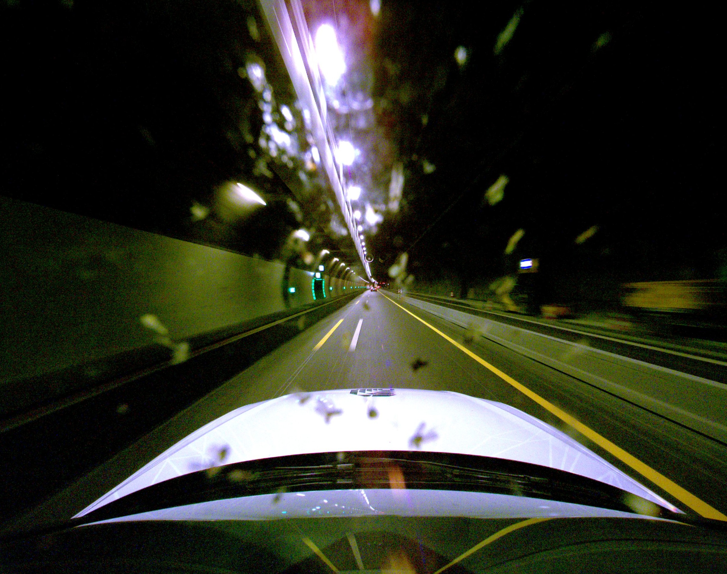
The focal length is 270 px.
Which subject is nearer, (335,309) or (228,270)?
(228,270)

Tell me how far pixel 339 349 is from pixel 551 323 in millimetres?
8616

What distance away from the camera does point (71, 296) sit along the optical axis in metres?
5.53

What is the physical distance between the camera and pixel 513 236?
18.1 meters

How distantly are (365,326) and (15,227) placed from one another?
843 centimetres

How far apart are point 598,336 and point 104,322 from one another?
12737 mm

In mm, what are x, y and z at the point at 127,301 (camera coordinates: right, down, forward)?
(-6011, 405, 6792)

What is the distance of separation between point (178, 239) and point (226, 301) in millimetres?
3723

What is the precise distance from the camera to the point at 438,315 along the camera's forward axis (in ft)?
44.8

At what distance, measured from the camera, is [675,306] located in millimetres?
7606

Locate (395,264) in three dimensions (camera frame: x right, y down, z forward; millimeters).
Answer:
(7123, -5539, 73297)

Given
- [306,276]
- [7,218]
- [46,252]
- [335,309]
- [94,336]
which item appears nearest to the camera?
[7,218]

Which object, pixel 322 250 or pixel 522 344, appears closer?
pixel 522 344

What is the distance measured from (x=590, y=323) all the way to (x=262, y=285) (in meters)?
15.4

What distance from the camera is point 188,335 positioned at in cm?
859

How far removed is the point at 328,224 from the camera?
52.3ft

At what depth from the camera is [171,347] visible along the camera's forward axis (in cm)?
682

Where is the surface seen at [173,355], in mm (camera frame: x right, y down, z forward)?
(-4335, 1546, 6047)

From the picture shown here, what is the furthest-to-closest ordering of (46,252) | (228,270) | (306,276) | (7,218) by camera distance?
(306,276) → (228,270) → (46,252) → (7,218)

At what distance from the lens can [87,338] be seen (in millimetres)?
5711

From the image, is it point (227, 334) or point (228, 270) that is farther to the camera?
point (228, 270)

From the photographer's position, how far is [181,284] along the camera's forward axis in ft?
28.8

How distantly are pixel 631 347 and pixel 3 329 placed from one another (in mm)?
12392
